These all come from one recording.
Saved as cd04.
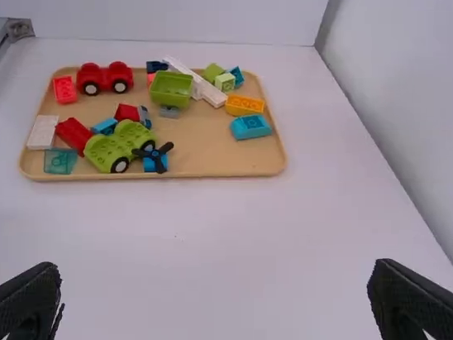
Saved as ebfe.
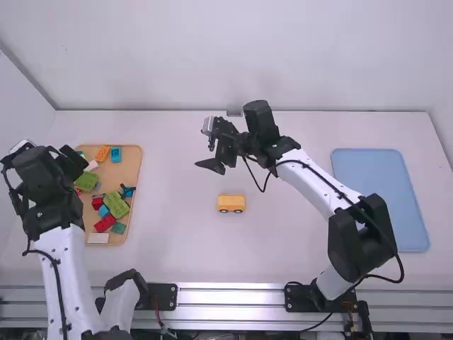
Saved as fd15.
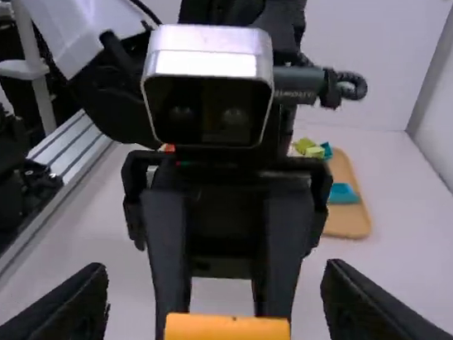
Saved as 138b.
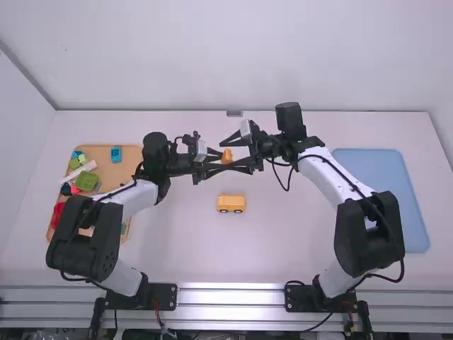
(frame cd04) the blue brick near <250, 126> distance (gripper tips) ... 43.5 cm
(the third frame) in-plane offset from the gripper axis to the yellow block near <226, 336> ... right: 0.2 cm; down: 0.1 cm
